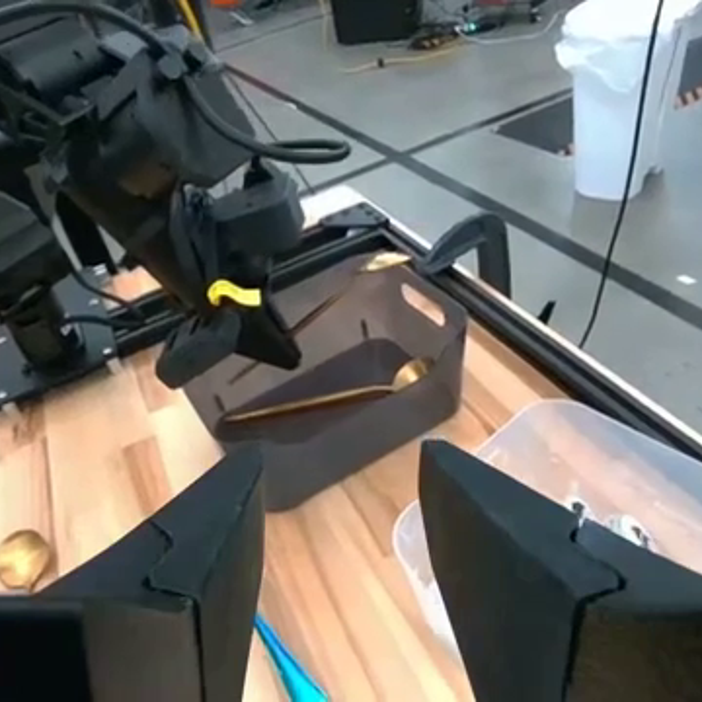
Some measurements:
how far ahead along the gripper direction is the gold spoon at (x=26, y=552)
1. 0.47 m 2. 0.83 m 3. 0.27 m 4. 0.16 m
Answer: 3
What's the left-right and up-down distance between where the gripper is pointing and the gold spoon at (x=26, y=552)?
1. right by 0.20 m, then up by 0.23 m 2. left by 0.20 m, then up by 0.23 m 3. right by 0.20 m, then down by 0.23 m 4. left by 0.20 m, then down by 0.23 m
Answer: 4
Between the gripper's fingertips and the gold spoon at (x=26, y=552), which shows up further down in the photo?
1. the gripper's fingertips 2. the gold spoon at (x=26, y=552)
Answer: 2
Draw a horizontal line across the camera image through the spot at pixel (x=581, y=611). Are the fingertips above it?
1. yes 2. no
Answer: 1
